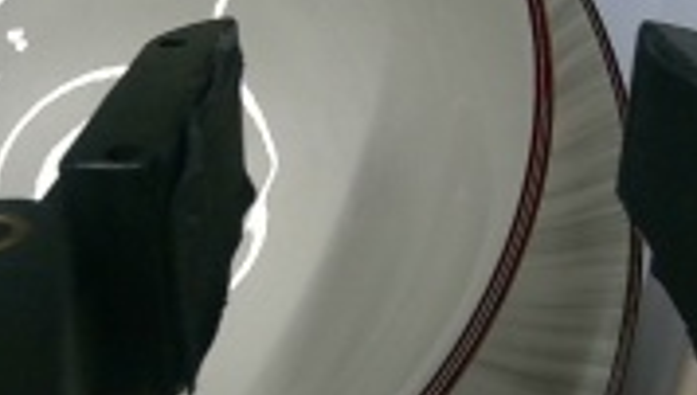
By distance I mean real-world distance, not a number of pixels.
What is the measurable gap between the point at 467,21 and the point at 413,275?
0.147 ft

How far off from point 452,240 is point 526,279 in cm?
1.4

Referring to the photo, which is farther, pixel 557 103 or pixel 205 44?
pixel 557 103

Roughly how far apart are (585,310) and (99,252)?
76mm

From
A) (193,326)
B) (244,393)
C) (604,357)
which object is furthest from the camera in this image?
(244,393)

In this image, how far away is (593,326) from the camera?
0.12 m

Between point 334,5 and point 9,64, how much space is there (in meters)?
0.06

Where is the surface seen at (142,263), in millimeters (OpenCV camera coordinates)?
(-19, 6, 79)

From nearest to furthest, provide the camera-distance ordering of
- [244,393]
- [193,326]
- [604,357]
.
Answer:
1. [193,326]
2. [604,357]
3. [244,393]

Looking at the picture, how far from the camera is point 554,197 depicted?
13.5 centimetres

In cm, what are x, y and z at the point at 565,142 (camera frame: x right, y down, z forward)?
(3.5, -0.9, 13.5)

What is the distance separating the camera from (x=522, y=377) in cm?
13.0

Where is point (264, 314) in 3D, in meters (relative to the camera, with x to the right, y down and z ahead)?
(-0.015, 0.021, 0.154)

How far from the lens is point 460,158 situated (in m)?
0.14

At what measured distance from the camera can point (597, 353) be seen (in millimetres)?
122

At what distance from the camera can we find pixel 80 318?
0.239 ft

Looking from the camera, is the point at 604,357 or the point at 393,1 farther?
the point at 393,1

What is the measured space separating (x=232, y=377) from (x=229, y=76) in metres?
0.07

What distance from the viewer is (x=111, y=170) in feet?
0.25

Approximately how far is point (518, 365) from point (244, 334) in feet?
0.16

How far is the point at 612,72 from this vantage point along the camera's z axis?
0.13 meters

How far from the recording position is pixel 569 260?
13.1 centimetres
